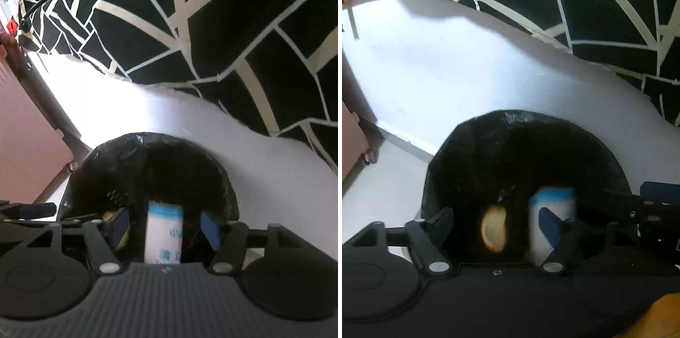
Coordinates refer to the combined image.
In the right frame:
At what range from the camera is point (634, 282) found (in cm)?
4.6

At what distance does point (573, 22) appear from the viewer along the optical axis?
0.433 feet

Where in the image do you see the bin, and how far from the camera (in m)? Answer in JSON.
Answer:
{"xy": [524, 146], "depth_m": 0.312}

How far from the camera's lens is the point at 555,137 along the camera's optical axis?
0.297 meters

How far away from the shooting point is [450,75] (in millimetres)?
299

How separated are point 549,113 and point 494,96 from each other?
0.309ft

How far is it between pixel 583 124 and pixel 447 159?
208mm

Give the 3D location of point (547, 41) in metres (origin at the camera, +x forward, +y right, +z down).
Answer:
(0.157, 0.037, -0.123)

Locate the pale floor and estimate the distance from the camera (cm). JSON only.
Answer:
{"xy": [396, 179], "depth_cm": 61.5}

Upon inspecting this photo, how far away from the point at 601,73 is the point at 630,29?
0.089 m

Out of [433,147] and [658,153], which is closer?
[658,153]

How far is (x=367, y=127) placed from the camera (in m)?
0.642

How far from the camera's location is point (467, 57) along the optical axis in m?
0.256

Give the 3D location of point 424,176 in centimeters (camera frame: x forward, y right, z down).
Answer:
(63.5, -30.2, 2.6)

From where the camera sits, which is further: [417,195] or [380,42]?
[417,195]

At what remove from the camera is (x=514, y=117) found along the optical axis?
0.293 m

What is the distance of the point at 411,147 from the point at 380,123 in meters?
0.169

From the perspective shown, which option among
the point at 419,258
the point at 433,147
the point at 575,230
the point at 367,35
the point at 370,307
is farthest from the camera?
the point at 433,147

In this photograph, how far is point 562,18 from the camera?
131 mm

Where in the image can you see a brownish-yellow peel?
(495, 229)
